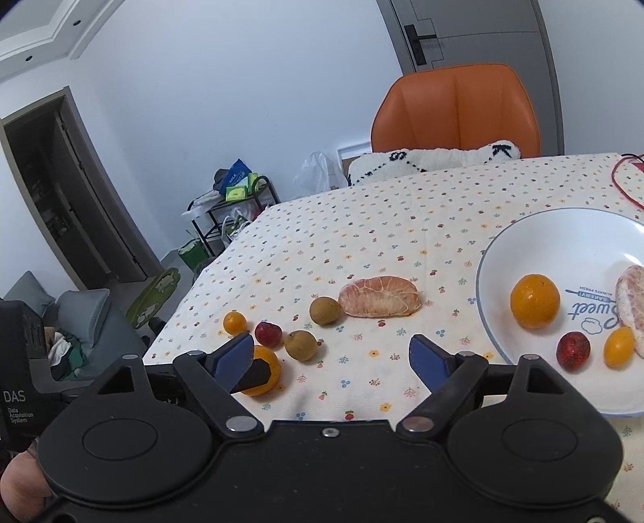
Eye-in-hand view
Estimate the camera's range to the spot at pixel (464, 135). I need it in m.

0.694

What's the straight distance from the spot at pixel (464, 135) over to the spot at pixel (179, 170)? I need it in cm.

203.9

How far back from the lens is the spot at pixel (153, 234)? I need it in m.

2.428

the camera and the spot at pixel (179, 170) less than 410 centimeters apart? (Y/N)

Y

